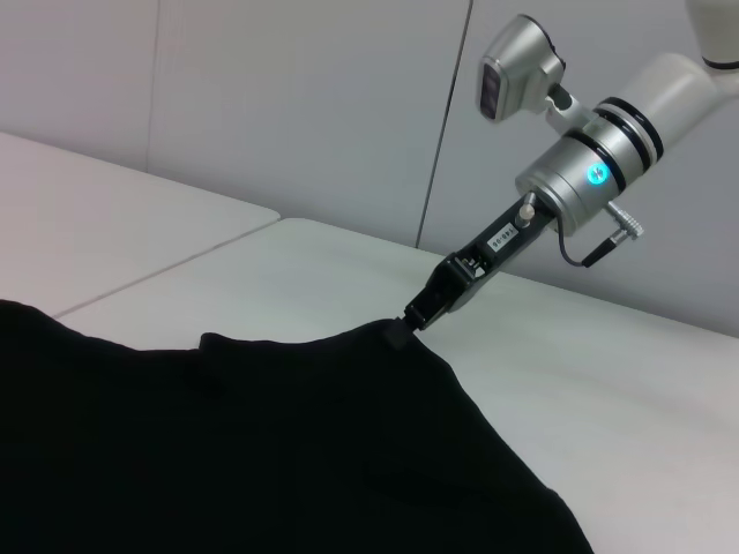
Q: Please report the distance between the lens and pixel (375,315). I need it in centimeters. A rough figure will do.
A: About 63 cm from the camera.
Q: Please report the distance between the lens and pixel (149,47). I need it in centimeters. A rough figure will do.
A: About 89 cm from the camera.
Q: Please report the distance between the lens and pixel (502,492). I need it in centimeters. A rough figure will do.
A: About 40 cm from the camera.
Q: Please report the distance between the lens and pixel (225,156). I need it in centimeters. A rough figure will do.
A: About 91 cm from the camera.
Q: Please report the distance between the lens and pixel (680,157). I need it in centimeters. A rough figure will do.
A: About 76 cm from the camera.
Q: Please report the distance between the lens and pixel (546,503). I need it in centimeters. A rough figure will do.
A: About 40 cm from the camera.
